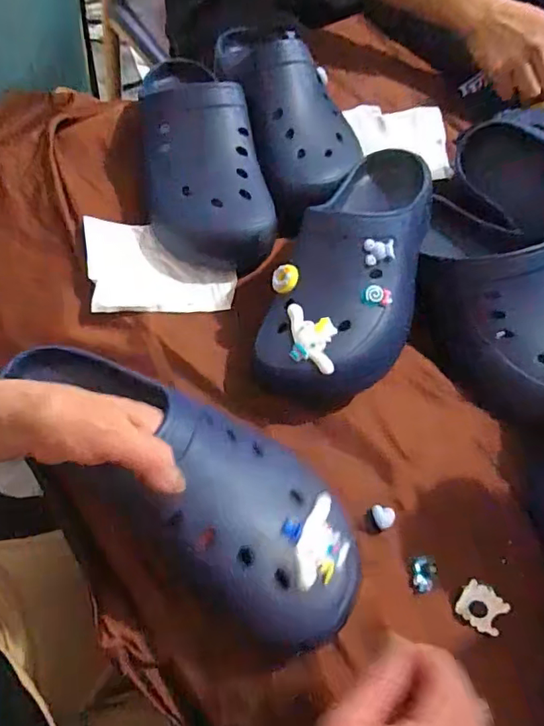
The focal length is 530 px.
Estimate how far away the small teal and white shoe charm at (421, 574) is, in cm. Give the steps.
Edges: (423, 555), (423, 594)
Actual span ~ 2.9 cm
Span in the image = 594 - 555 = 39 px
Depth = focal length * actual span / span in the image = 530 * 2.9 / 39 = 39.4 cm
